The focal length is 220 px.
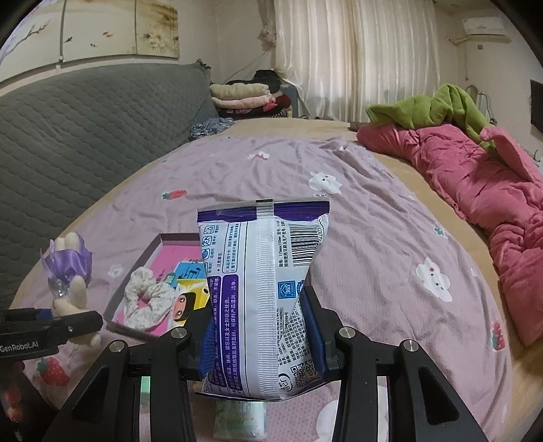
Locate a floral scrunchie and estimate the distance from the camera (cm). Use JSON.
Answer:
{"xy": [148, 294], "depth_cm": 28.0}

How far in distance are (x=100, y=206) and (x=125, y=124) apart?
1.421 ft

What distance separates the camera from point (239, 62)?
212.6cm

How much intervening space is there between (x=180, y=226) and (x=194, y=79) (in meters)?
1.426

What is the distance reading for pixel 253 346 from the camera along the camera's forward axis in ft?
0.257

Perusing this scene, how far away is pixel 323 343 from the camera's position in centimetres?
6.8

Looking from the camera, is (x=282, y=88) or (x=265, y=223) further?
(x=282, y=88)

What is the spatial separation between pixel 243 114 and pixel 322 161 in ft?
4.198

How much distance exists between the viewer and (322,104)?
2381 millimetres

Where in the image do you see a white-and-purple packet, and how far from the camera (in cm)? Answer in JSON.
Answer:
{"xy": [260, 293], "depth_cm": 8.8}

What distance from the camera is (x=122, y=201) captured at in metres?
0.570

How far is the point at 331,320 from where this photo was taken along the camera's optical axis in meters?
0.082

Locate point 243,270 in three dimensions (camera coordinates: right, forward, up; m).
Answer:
(-0.012, 0.094, -0.022)

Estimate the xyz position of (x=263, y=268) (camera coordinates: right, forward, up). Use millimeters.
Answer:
(-3, 94, -21)

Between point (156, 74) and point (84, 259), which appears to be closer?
point (84, 259)

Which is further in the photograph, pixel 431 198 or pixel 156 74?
pixel 156 74

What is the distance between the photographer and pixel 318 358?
0.218 feet

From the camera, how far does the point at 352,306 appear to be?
278 millimetres

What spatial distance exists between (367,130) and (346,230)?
29.56 inches
